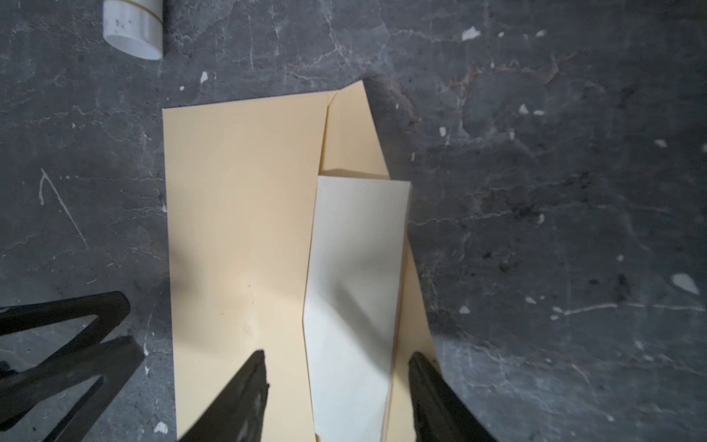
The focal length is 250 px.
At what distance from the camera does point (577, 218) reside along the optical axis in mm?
100

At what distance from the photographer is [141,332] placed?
16.9 centimetres

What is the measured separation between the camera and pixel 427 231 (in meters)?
0.116

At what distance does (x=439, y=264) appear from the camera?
11.5cm

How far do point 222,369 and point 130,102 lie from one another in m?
0.167

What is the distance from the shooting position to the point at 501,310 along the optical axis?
0.361ft

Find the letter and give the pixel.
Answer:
[355,268]

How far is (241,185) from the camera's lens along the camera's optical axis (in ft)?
0.456

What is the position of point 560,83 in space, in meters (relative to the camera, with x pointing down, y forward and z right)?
(-0.051, 0.099, 0.089)

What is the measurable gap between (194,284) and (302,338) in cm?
7.5

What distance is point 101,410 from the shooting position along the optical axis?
11.4 cm

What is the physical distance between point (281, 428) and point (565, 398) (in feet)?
0.462

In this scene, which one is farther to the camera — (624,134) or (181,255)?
(181,255)

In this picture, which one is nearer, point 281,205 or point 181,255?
point 281,205

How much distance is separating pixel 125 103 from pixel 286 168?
0.120m

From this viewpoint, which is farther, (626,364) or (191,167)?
(191,167)

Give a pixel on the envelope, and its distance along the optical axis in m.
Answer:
(236,210), 0.141 m

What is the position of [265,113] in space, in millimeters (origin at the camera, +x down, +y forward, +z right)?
(-54, 132, -39)

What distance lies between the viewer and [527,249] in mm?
106

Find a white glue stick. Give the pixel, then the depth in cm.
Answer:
[132,27], 12.8 cm
